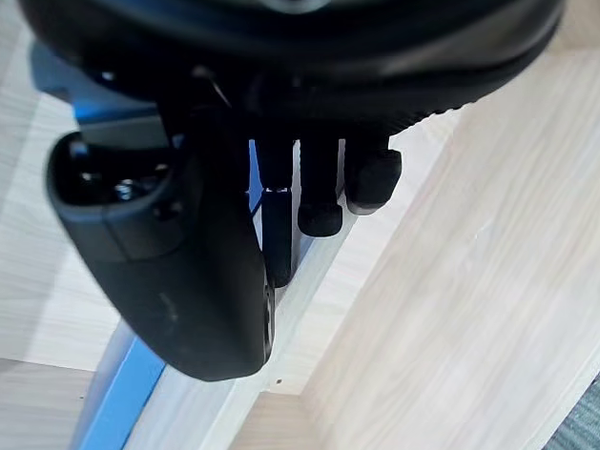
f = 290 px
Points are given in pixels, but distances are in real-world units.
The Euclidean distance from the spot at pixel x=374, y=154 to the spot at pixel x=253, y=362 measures 8 centimeters.
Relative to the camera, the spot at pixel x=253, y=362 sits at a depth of 9 centimeters.
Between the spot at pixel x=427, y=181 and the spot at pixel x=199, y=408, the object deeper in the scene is the spot at pixel x=427, y=181.
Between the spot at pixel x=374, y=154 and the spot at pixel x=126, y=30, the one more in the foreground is the spot at pixel x=126, y=30.
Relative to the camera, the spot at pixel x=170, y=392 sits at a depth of 21 centimeters.
